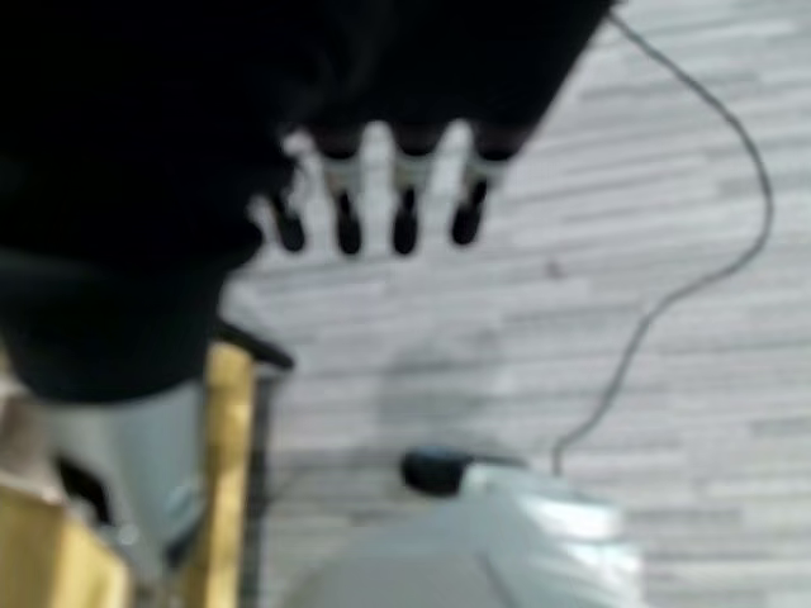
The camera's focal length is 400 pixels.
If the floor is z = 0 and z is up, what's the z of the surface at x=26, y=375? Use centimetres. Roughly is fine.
Approx. 56 cm.
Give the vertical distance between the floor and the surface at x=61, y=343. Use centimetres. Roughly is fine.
Approx. 56 cm.
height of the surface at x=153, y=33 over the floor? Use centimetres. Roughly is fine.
Approx. 58 cm.
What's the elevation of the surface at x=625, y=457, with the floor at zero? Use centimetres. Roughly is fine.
Approx. 0 cm.
